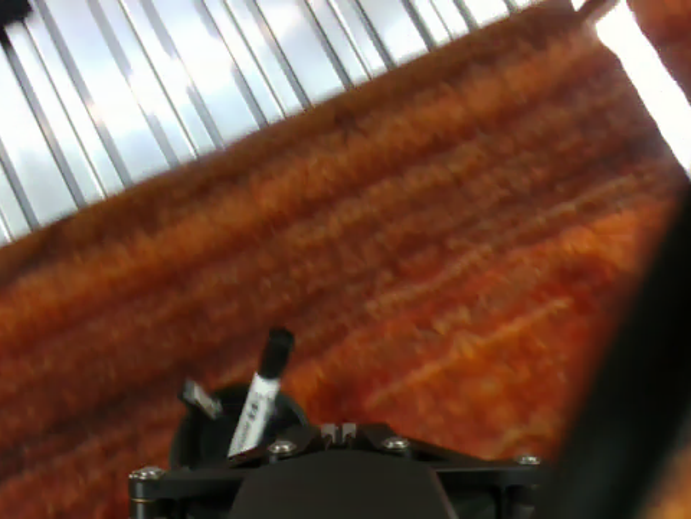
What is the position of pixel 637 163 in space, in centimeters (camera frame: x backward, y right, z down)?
(-55.0, 24.5, -8.0)

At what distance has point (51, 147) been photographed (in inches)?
21.09

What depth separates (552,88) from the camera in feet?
1.83

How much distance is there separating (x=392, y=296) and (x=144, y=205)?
0.699ft

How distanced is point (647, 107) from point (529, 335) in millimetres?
223

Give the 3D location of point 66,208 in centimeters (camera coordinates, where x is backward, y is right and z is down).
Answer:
(-52.6, -22.5, -4.1)

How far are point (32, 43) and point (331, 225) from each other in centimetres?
29.6

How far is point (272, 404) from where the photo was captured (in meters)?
0.40

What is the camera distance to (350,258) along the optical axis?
526mm

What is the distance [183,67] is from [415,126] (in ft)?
0.66

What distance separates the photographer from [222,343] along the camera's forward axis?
1.673 feet

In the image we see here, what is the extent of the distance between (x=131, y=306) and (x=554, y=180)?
359 millimetres

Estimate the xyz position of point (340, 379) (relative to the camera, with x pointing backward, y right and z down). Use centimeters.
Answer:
(-50.9, -0.4, 9.5)

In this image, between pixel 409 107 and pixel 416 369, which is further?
pixel 409 107

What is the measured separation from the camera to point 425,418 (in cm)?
50.7

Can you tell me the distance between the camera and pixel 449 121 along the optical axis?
55.0 cm

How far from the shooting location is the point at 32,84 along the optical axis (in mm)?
546

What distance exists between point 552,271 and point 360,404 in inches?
7.44

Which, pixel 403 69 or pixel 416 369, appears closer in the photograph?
pixel 416 369

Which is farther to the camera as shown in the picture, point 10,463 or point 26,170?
point 26,170

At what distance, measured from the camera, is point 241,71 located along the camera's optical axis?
554mm
